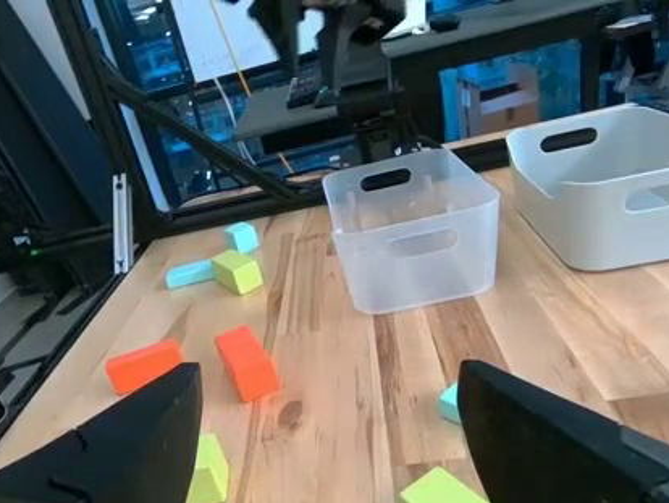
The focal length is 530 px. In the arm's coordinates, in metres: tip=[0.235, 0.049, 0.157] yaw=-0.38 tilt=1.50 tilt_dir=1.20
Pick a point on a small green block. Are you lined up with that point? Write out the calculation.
Small green block: at (209, 484)
Going straight down, the gripper lands: below the picture
Offset right in the picture ≈ -0.096 m
Offset up in the picture ≈ 0.143 m
Picture right, in the arm's axes = (cos(yaw), sin(yaw)) = (cos(-0.38), sin(-0.38)) = (0.929, -0.371)
Picture up, in the arm's axes = (-sin(yaw), cos(yaw)) = (0.371, 0.929)
Move = offset right * picture right + offset up * picture up = -0.096 * (0.929, -0.371) + 0.143 * (0.371, 0.929) = (-0.036, 0.168) m
Target = tip + move = (0.235, 0.049) + (-0.036, 0.168) = (0.199, 0.217) m
Distance to move = sqrt((-0.036)^2 + 0.168^2) = 0.172 m
Lined up (within 0.02 m)? 0.172 >= 0.02, so no
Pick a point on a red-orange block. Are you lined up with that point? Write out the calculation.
Red-orange block: at (246, 358)
Going straight down, the gripper lands: below the picture
Offset right in the picture ≈ -0.076 m
Offset up in the picture ≈ 0.252 m
Picture right, in the arm's axes = (cos(yaw), sin(yaw)) = (cos(-0.38), sin(-0.38)) = (0.929, -0.371)
Picture up, in the arm's axes = (-sin(yaw), cos(yaw)) = (0.371, 0.929)
Move = offset right * picture right + offset up * picture up = -0.076 * (0.929, -0.371) + 0.252 * (0.371, 0.929) = (0.023, 0.262) m
Target = tip + move = (0.235, 0.049) + (0.023, 0.262) = (0.258, 0.311) m
Distance to move = sqrt(0.023^2 + 0.262^2) = 0.263 m
Lined up (within 0.02 m)? 0.263 >= 0.02, so no
